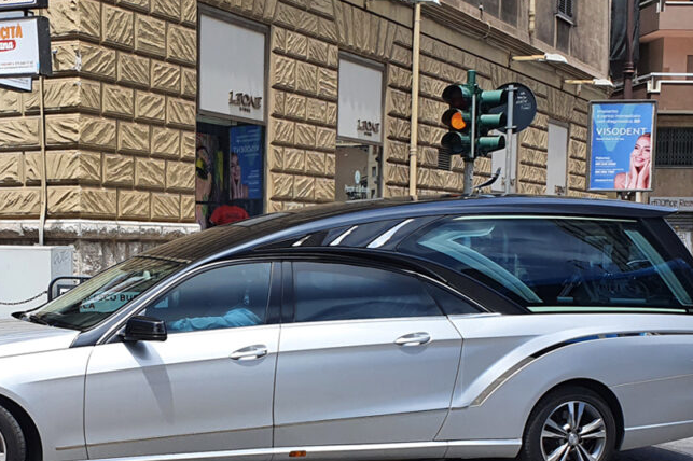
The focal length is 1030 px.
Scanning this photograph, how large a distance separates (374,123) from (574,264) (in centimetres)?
1219

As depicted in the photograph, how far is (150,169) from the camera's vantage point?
1314 cm

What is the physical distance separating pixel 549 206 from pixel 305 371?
1975 millimetres

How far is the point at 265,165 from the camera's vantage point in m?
15.6

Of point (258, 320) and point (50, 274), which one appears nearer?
point (258, 320)

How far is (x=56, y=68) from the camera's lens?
12138 millimetres

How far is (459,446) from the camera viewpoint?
20.0 ft

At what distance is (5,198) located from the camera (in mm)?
12430

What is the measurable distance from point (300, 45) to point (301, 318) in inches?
430

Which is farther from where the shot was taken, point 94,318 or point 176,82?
point 176,82

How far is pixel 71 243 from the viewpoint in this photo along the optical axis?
12.1m

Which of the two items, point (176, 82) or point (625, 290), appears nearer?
point (625, 290)

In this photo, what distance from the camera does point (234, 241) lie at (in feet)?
19.6

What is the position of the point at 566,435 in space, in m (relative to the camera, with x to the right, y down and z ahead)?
(1.33, 1.25, 6.33)

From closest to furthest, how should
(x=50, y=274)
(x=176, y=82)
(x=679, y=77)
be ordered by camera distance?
(x=50, y=274), (x=176, y=82), (x=679, y=77)

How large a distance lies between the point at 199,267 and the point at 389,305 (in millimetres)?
1128

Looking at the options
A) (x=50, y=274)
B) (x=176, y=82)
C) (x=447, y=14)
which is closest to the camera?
(x=50, y=274)

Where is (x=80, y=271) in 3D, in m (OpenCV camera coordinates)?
(-3.18, 0.49, 12.11)

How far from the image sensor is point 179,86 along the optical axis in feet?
44.5

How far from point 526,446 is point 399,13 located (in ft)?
45.1

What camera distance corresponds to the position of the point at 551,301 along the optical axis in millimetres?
6397

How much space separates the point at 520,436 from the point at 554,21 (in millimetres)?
21394

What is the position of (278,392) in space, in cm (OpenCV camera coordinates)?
(-37, 89, 564)
